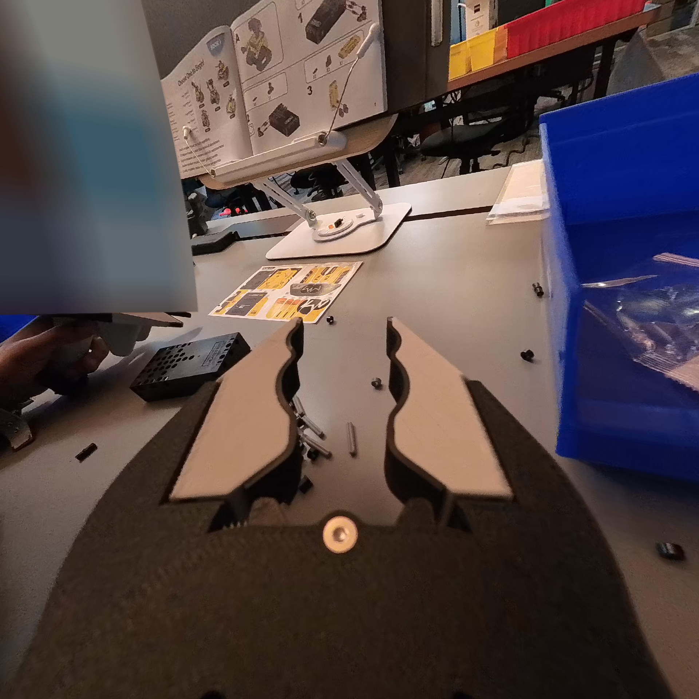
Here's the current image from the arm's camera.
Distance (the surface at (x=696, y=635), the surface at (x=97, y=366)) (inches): 19.8
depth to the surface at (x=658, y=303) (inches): 7.9
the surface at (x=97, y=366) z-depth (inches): 14.1
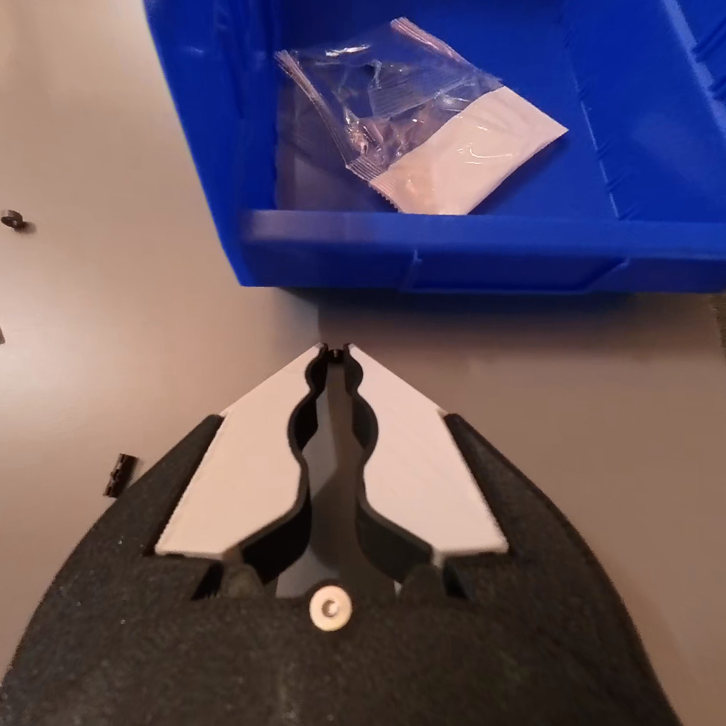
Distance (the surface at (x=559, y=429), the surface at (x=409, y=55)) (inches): 9.1
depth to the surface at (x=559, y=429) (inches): 6.4
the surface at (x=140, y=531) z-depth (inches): 2.5
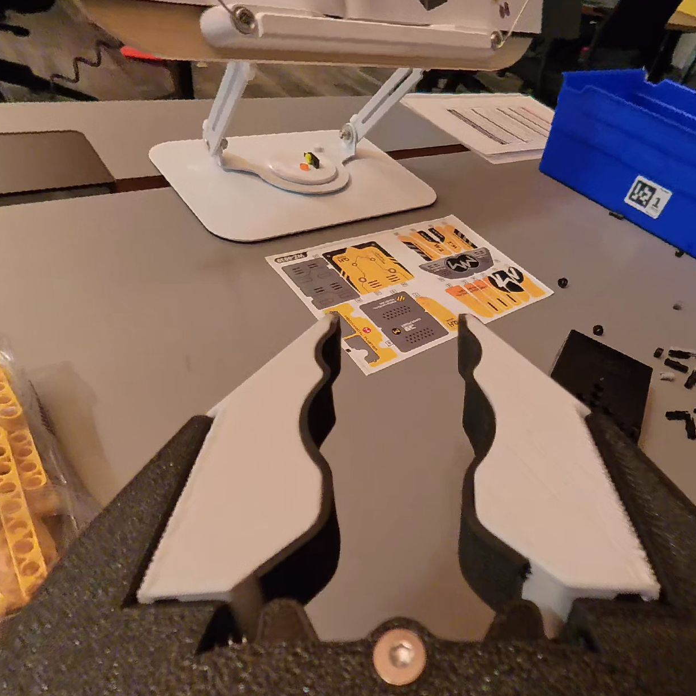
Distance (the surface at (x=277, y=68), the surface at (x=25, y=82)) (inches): 56.3
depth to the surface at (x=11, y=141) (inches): 16.2
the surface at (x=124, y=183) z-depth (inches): 15.7
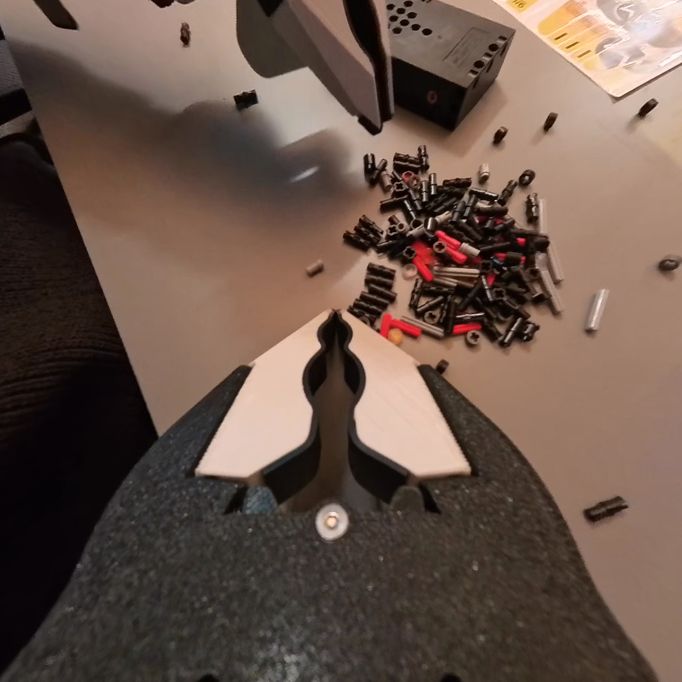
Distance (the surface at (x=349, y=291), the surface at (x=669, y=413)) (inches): 6.4
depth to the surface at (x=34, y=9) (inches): 9.5
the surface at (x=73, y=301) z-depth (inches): 6.6
